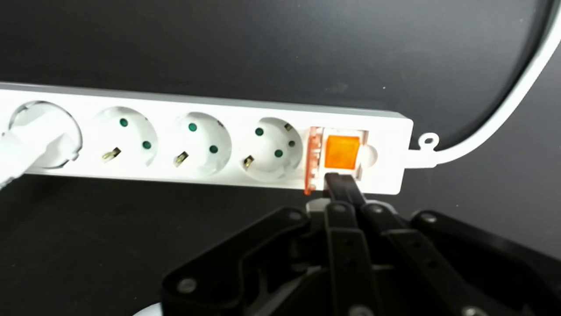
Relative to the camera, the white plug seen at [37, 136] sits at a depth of 16.9 cm.
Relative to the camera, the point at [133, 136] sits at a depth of 20.0 cm.
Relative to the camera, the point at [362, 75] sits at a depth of 22.1 cm.
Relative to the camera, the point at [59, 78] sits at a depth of 21.0 cm.
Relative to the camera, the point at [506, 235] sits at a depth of 26.5 cm.
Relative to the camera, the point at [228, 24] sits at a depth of 20.7 cm.
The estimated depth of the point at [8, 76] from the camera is 20.8 cm.
